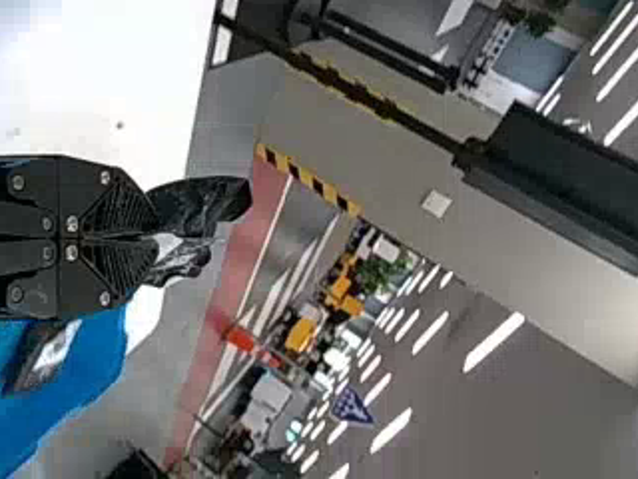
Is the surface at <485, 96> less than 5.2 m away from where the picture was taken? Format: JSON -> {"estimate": false}
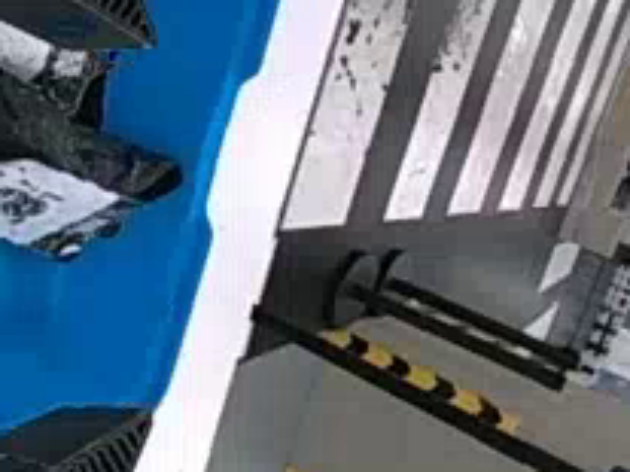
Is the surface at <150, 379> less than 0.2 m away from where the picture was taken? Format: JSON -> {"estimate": false}
